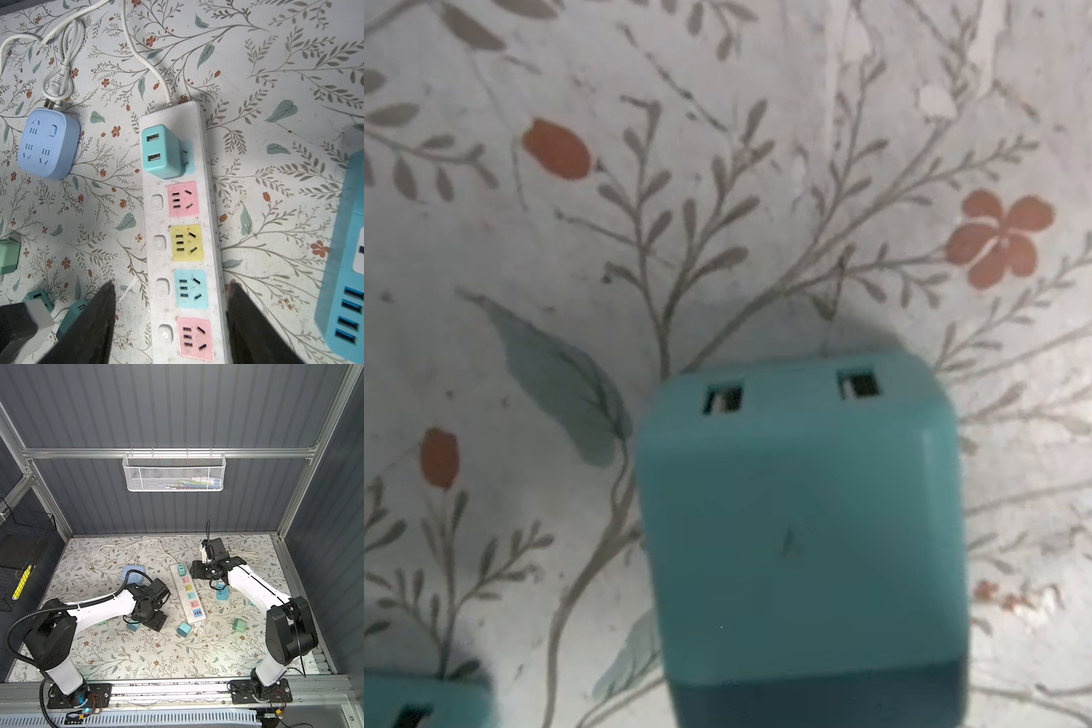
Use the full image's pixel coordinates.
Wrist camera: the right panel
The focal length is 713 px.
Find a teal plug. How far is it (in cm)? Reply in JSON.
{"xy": [802, 549], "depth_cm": 8.9}
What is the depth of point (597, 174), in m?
0.10
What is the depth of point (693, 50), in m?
0.09
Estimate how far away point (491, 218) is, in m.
0.10
